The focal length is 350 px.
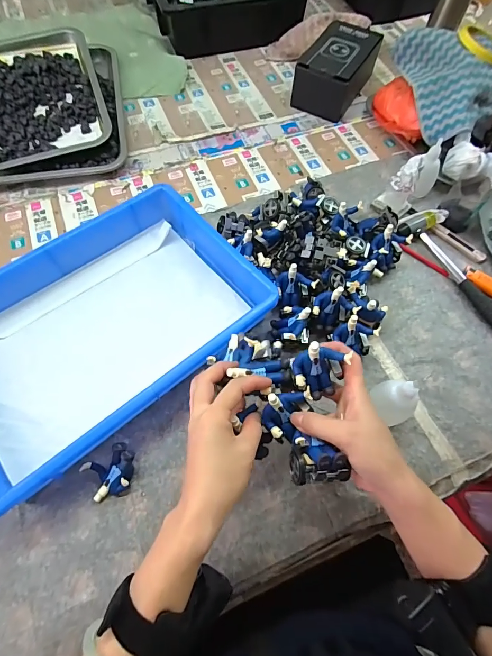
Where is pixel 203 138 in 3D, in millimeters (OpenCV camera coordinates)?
(-76, -339, 629)

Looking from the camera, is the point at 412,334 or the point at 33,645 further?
the point at 412,334

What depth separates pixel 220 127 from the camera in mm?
645

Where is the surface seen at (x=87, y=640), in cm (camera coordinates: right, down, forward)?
(-11.1, 22.0, 24.6)

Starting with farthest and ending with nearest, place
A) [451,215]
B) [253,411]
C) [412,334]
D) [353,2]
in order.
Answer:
[353,2] > [451,215] > [412,334] > [253,411]

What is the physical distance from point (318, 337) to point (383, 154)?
393 millimetres

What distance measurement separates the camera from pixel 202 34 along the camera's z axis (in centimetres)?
71.0

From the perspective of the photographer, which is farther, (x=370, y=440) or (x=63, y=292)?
(x=63, y=292)

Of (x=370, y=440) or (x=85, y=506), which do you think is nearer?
(x=370, y=440)

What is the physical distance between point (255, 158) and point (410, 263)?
317mm

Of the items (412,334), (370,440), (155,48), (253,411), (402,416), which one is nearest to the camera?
(370,440)

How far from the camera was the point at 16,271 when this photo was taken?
0.431m

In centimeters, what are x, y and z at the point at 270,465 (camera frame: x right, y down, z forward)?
(2.7, 15.1, 38.3)

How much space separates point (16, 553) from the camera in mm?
343

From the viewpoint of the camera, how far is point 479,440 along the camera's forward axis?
1.326ft

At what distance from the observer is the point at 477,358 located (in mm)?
453

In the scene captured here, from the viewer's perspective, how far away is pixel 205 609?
0.924 feet

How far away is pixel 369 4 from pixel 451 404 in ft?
3.067

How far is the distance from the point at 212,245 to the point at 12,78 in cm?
51.9

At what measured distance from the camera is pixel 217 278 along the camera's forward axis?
485mm

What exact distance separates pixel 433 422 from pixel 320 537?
0.612 feet

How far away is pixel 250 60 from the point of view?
0.751m

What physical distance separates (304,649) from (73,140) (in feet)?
2.469
